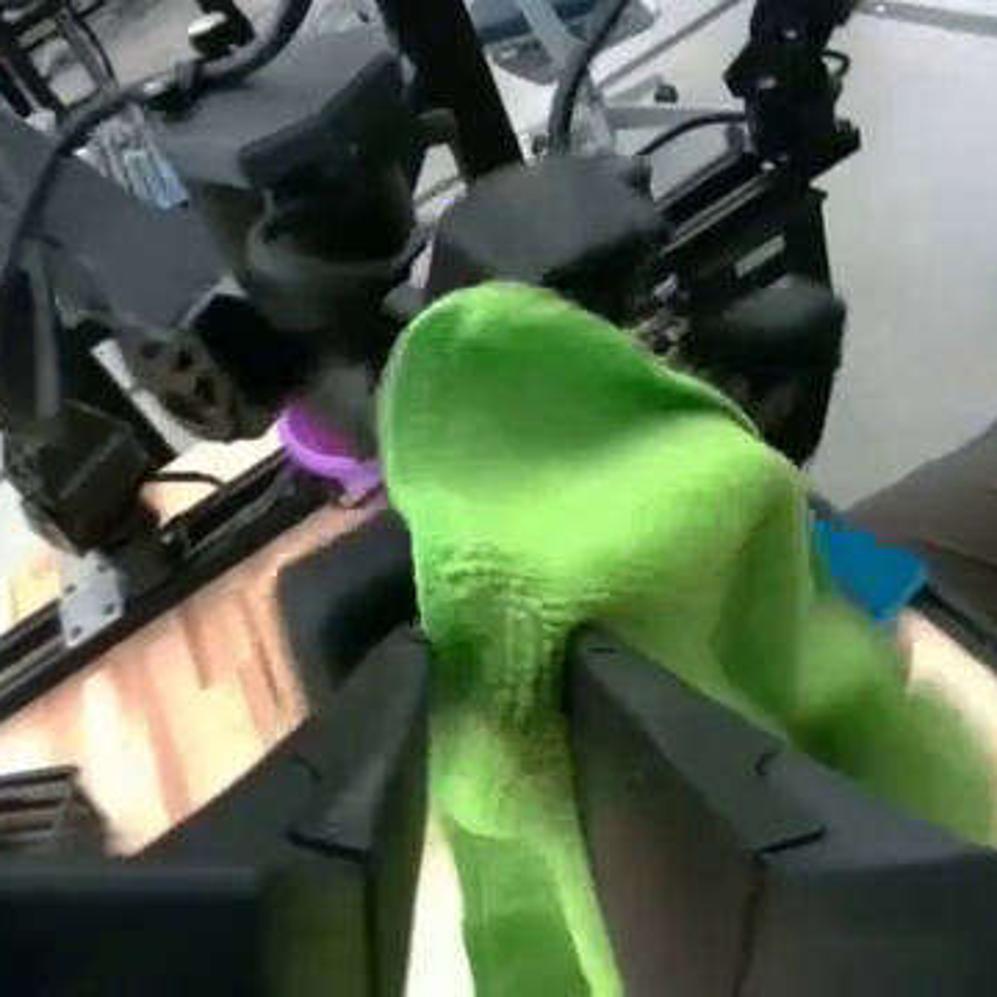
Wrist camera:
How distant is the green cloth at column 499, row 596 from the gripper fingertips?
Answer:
Approximately 8 millimetres.
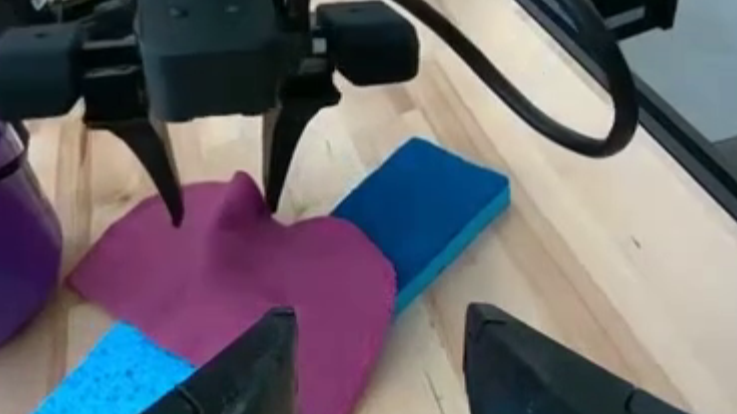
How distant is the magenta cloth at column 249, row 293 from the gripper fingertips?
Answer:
Approximately 196 millimetres.
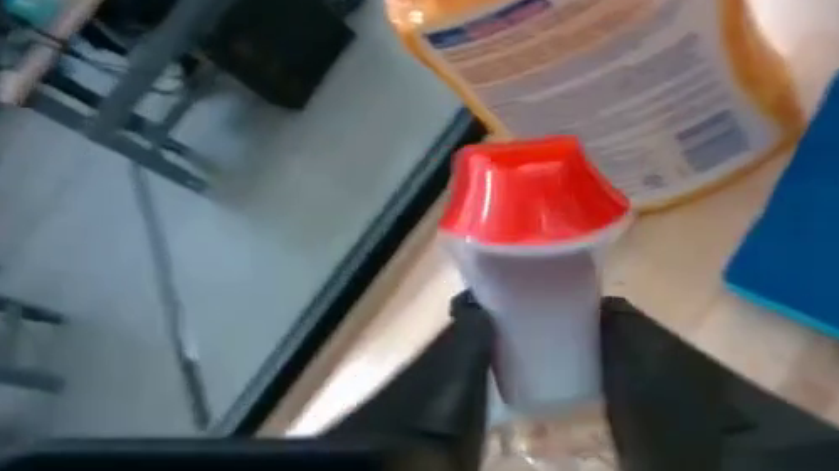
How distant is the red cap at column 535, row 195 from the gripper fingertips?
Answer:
Approximately 31 millimetres.
